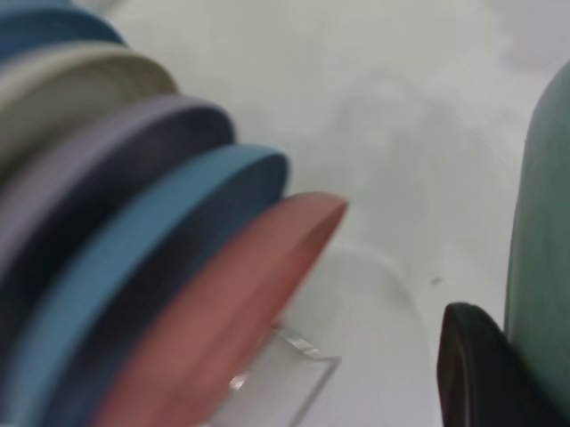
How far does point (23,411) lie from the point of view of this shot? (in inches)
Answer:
7.0 in
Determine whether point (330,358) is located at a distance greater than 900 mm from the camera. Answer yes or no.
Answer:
no
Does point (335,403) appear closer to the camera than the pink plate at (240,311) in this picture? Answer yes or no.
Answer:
no
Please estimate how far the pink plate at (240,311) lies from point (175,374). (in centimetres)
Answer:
2.9 cm
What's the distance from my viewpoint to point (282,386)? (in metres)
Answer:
0.387 m
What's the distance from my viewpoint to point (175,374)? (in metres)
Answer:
0.182 m
